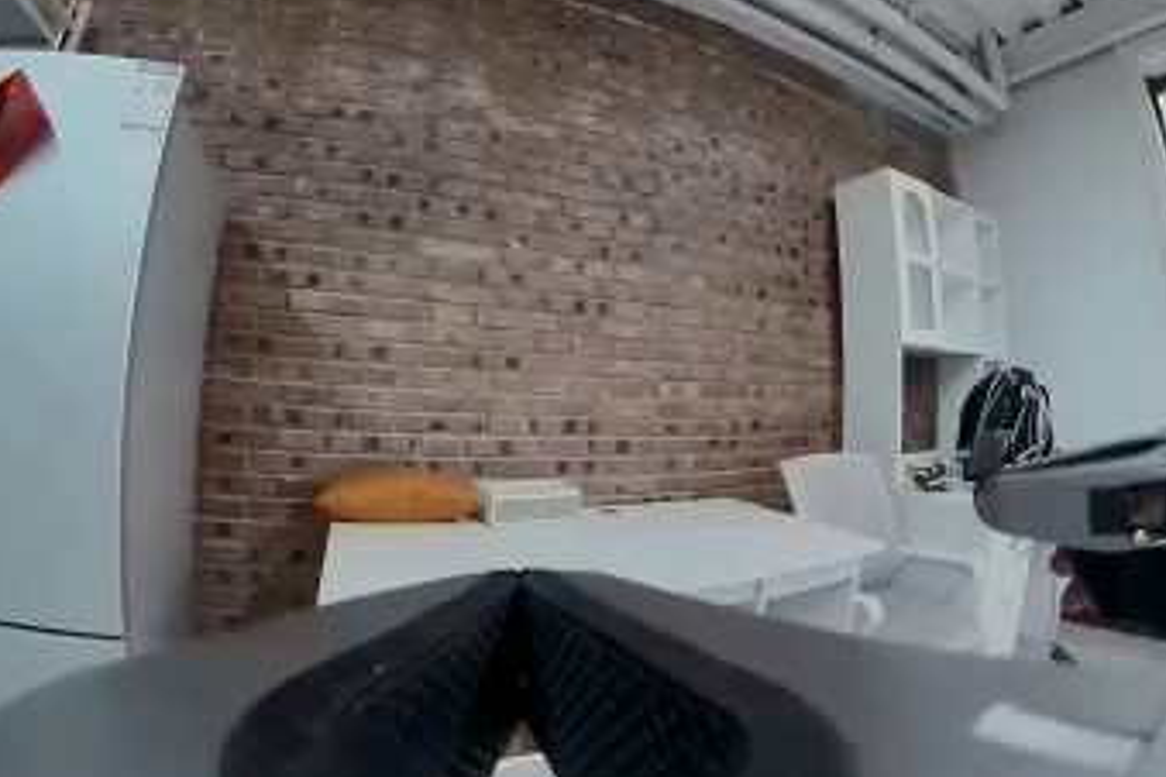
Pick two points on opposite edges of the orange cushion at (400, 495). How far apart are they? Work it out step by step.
Actual size ≈ 36.2 cm
Edge pixels: (318, 495), (476, 495)
Apparent size = 476 - 318 = 158 px
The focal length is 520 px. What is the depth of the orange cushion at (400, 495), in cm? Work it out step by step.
Distance from the camera = focal length · actual size / apparent size = 520 · 36.2 / 158 = 119.1 cm
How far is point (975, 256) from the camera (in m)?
1.969
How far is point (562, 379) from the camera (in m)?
1.491
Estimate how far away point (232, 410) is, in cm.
117.1
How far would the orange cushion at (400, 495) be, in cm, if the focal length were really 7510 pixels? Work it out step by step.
Distance from the camera = focal length · actual size / apparent size = 7510 · 36.2 / 158 = 1720.6 cm
